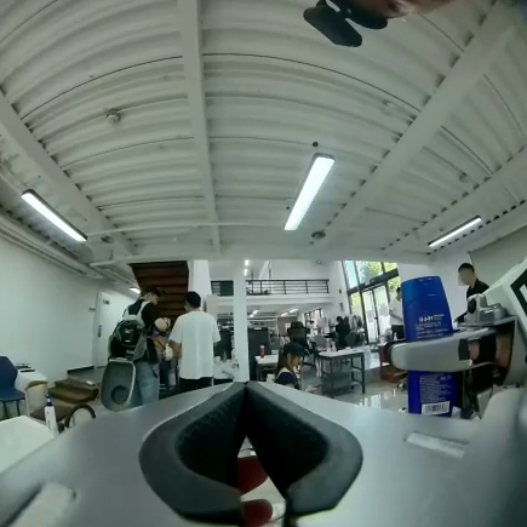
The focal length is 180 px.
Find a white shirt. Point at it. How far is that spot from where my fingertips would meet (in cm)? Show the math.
Where the fingertips would meet: at (260, 374), depth: about 11.0 cm
White shirt: at (192, 344), depth: about 175.8 cm
Ahead = object depth - fingertip depth = 175.8 - 11.0 = 164.8 cm
Right of the fingertips: about -57.2 cm
Down from the fingertips: about 49.6 cm
Distance = sqrt(ahead^2 + right^2 + down^2) = sqrt(164.8^2 + (-57.2)^2 + 49.6^2) = 181.4 cm
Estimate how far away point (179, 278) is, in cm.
398.8
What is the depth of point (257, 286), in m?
4.770
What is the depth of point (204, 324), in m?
1.859
